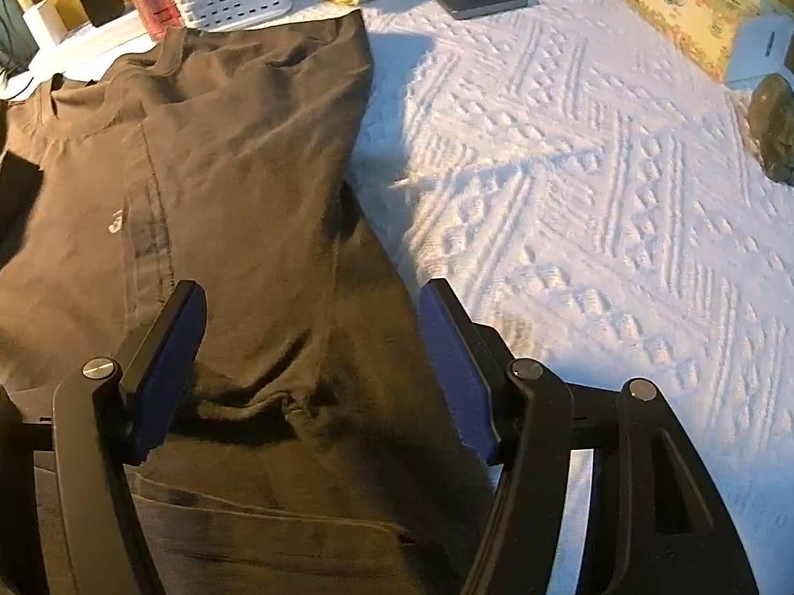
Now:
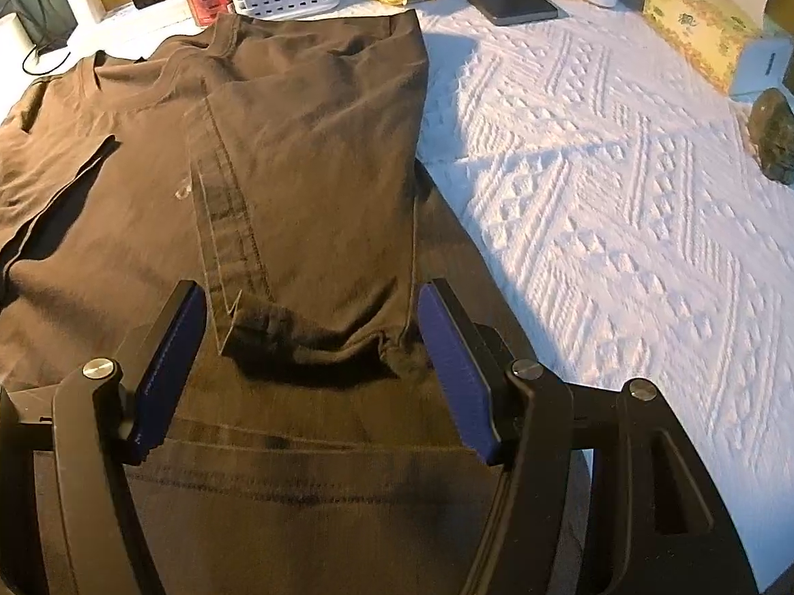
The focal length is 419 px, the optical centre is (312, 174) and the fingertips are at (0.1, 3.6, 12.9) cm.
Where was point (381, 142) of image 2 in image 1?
[306, 166]
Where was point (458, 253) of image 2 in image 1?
[380, 299]
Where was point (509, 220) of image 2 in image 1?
[452, 253]
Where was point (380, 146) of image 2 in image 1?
[305, 170]
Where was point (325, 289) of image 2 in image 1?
[237, 336]
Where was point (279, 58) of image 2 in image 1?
[220, 73]
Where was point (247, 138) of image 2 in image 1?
[175, 164]
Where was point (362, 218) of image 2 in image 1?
[279, 254]
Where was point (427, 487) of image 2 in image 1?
[332, 560]
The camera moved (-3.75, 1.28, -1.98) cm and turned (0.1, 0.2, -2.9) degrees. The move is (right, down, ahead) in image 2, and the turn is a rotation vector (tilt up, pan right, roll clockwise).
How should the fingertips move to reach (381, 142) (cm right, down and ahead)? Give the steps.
In image 1: (306, 166)
Lens distortion: small
Without the rotation = (306, 166) rotated by (-0.1, -0.2, 2.9) degrees = (305, 166)
Shift in x = 305 − 381 = -76 px
Pixels from centre = 305 − 312 = -7 px
Depth = (focal length × move right − pixels from centre × move ahead) ÷ shift = (419 × (-3.75) − (-7) × (-1.98)) ÷ (-76) = (-1571.25 − 13.86) ÷ (-76) = -1585.11 ÷ (-76) = 20.9 cm
Right of the camera = (x − centre x) × depth ÷ focal length = (381 − 312) × 20.9 ÷ 419 = 3.4 cm
Down from the camera = (y − centre y) × depth ÷ focal length = (142 − 174) × 20.9 ÷ 419 = -1.6 cm
Offset = (right, down, depth) − fingertips = (3.4, -1.6, 20.9) − (0.1, 3.6, 12.9) = (3.3, -5.2, 8.0) cm
Between the fingers? no
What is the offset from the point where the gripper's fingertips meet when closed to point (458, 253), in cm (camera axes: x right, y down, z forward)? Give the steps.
In image 1: (380, 299)
Lens distortion: small
Without the rotation = (380, 299) rotated by (-0.1, -0.2, 2.9) degrees = (372, 303)
Shift in x = 372 − 458 = -86 px
Pixels from centre = 372 − 312 = 60 px
Depth = (focal length × move right − pixels from centre × move ahead) ÷ shift = (419 × (-3.75) − 60 × (-1.98)) ÷ (-86) = (-1571.25 − (-118.8)) ÷ (-86) = -1452.45 ÷ (-86) = 16.9 cm
Right of the camera ≈ 6.2 cm
Down from the camera ≈ 3.4 cm
Offset = (right, down, depth) − fingertips = (6.2, 3.4, 16.9) − (0.1, 3.6, 12.9) = (6.1, -0.2, 4.0) cm
Between the fingers? no
